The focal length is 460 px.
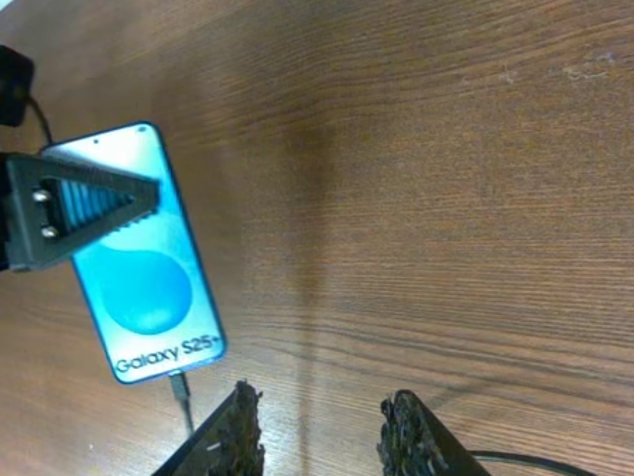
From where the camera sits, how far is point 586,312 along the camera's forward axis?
219mm

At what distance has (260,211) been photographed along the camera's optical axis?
13.71 inches

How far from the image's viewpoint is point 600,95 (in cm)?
21.5

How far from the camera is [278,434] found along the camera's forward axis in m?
0.337

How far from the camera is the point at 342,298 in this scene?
304 millimetres

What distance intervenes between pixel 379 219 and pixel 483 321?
8.7 centimetres

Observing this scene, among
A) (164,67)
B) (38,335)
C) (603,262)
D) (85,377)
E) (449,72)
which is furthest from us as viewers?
(38,335)

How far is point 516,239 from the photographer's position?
0.238 metres

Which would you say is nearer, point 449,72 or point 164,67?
point 449,72

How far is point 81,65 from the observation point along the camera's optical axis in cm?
51.2

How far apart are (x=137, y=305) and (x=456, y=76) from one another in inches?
9.19

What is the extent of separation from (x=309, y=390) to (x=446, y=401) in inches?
3.93

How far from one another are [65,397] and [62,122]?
0.320 meters

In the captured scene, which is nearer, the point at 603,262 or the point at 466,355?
the point at 603,262

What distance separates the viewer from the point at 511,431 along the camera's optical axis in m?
0.240

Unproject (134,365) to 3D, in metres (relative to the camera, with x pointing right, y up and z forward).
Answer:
(-0.115, -0.080, 0.290)

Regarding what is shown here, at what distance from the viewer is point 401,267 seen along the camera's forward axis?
0.278 metres

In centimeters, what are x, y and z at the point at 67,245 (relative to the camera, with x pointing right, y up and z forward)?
(-14.2, -0.4, 26.2)

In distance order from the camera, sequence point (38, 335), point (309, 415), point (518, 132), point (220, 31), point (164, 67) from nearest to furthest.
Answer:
point (518, 132) → point (309, 415) → point (220, 31) → point (164, 67) → point (38, 335)

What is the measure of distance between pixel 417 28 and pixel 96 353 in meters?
0.444

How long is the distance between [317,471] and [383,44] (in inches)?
11.34

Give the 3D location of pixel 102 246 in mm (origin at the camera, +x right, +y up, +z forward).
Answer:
(-129, -5, 279)

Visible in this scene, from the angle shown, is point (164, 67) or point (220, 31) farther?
point (164, 67)
